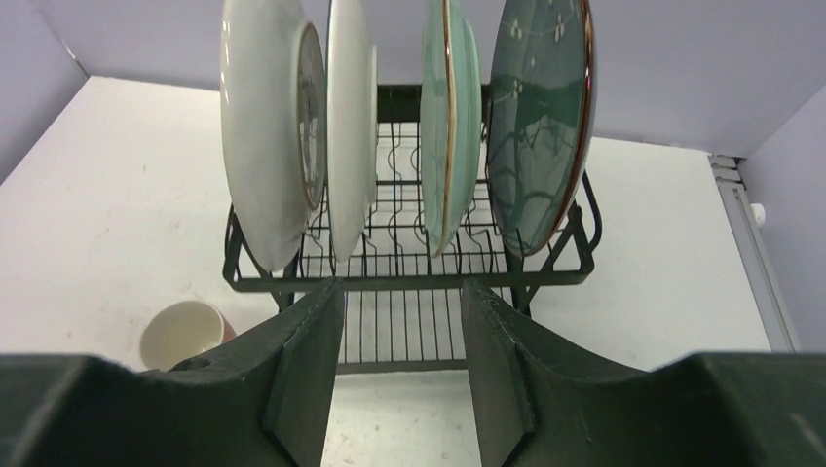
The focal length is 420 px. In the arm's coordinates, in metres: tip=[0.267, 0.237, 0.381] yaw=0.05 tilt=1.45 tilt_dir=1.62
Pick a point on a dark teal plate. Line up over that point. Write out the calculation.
Dark teal plate: pixel (543, 85)
Where the gripper would land: (399, 436)
Gap right in the image ≈ 0.094 m
Gap up in the image ≈ 0.173 m
Image right, in the arm's axes = (cos(yaw), sin(yaw)) = (cos(0.05), sin(0.05)) = (0.999, 0.050)
Image up, in the arm's axes = (-sin(yaw), cos(yaw)) = (-0.050, 0.999)
Move = gap right · image right + gap up · image up = 0.094 · (0.999, 0.050) + 0.173 · (-0.050, 0.999) = (0.085, 0.178) m
Goal = tip + move = (0.267, 0.237) + (0.085, 0.178) = (0.352, 0.415) m
Distance to move = √(0.085² + 0.178²) = 0.197 m
Lined up before the move (within 0.02 m)? 0.197 ≥ 0.02, so no
